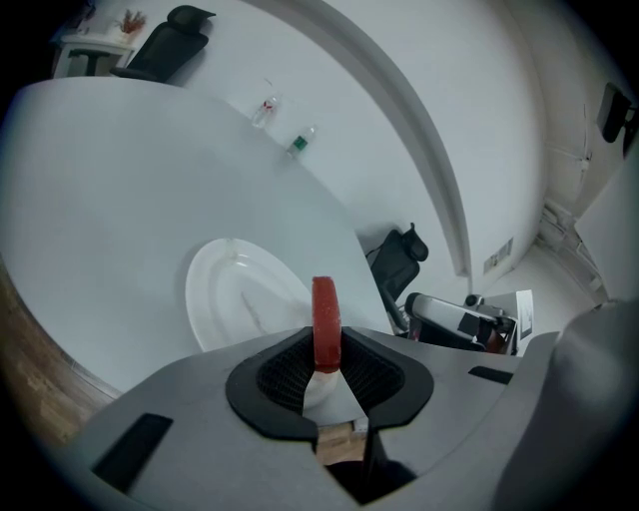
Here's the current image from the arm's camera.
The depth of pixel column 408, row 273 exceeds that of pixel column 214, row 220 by 38.7 inches.
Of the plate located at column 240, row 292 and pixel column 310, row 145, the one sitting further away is pixel column 310, row 145.
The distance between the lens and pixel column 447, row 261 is 55.9 inches.
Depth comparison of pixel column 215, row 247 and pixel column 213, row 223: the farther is pixel column 213, row 223.
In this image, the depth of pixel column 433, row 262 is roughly 55.5 inches.
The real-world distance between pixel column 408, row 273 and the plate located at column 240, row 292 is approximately 50.4 inches.
